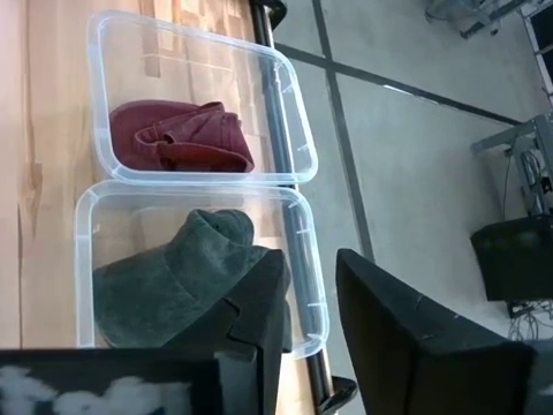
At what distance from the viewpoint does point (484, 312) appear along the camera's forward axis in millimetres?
2493

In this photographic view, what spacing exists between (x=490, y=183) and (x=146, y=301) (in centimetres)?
317.3

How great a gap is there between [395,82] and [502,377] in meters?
2.77

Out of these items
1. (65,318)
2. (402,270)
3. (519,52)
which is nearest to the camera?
(65,318)

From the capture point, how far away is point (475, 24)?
3.27 metres

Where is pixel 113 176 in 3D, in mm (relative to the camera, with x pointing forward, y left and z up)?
(334, 144, 27)

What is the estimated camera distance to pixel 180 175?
14.45 inches

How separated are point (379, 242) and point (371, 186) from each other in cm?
32.6

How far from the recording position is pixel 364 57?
2.42 meters

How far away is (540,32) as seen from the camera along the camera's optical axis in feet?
13.33

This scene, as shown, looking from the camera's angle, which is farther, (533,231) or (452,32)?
(452,32)

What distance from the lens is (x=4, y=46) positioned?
44.8 centimetres

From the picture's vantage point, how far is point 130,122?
0.49 metres

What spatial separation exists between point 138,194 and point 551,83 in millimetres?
5008

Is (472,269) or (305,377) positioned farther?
(472,269)

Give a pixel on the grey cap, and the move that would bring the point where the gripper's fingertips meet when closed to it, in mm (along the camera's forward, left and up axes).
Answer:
[174, 287], offset (251, 109, -58)

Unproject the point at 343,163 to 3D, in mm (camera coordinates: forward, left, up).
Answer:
(2073, -372, 244)

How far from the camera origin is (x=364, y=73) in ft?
7.79
